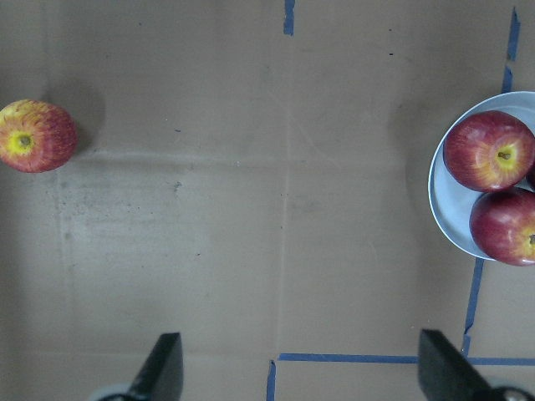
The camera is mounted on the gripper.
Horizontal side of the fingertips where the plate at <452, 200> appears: right
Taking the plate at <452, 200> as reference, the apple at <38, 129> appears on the left side in the photo.
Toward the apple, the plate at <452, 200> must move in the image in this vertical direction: up.
